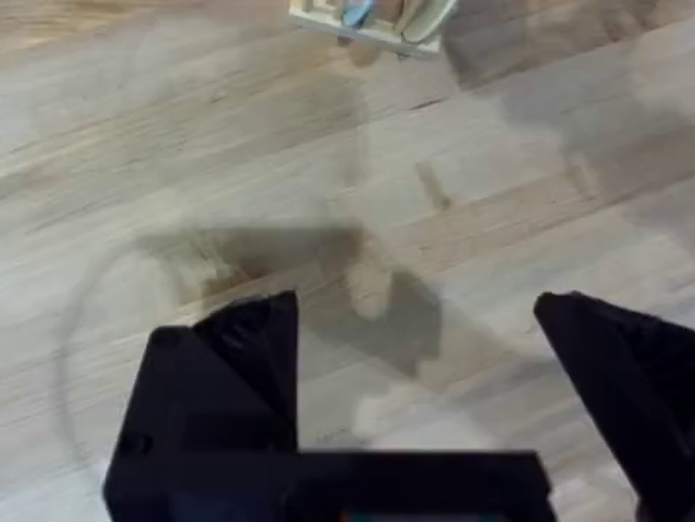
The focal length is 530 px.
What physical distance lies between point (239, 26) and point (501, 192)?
10.22 inches

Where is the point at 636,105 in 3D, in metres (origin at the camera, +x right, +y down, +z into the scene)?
(0.256, -0.139, 0.498)

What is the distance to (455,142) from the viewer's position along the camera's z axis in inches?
18.14

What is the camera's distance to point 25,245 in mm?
383

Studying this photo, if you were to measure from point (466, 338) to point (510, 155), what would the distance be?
0.530 feet

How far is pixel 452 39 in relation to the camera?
0.47 metres

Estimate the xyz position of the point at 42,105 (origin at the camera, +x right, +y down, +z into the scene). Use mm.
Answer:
(-237, -121, 391)

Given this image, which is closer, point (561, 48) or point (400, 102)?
point (400, 102)

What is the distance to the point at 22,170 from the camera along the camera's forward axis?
385mm

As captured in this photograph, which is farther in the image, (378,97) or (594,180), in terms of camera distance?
(594,180)

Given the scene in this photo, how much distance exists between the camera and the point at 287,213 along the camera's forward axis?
0.43 meters

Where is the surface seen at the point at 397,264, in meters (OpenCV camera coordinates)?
(0.041, 0.003, 0.445)

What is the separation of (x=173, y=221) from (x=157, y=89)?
0.11 m

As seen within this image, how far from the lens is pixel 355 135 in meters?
0.44

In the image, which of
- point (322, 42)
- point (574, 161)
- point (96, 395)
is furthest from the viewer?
point (574, 161)

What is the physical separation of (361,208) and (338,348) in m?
0.12

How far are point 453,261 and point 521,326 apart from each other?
0.08 m

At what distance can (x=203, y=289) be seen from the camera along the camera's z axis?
41.0 centimetres

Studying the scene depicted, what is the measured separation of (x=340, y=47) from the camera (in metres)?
0.44

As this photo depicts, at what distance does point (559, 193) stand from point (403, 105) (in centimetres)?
15.7

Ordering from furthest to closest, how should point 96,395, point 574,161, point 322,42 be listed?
point 574,161 → point 322,42 → point 96,395

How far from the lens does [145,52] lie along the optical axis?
0.41 metres

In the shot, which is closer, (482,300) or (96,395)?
(96,395)
